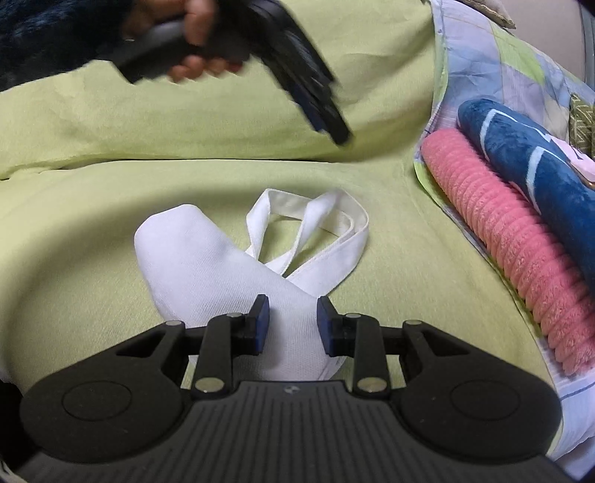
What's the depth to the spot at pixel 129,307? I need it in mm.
197 mm or so.
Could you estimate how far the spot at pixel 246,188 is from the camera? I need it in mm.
It's roughly 422 mm from the lens.
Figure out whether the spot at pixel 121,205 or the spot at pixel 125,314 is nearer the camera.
The nearer one is the spot at pixel 125,314.
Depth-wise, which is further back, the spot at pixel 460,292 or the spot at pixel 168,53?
That would be the spot at pixel 460,292.
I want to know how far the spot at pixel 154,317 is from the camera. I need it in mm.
Maybe 193 mm.
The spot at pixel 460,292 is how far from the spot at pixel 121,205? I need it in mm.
About 456 mm apart.
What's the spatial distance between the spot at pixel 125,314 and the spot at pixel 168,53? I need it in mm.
Best guess: 209 mm.
